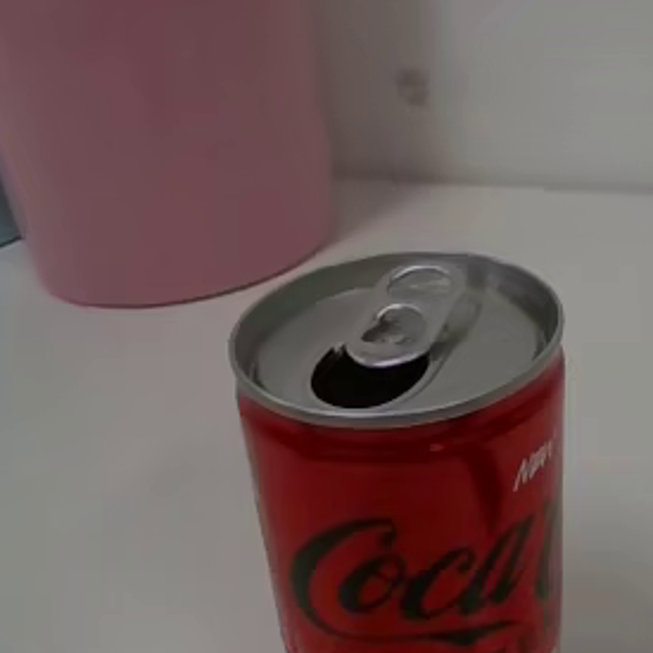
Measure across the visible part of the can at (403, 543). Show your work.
Actual size ≈ 4.8 cm
Edges: (267, 543), (559, 543)
Size in pixels = 559 − 267 = 292 px
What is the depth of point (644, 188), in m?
0.45
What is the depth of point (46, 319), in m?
0.40
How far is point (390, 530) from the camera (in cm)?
13.8
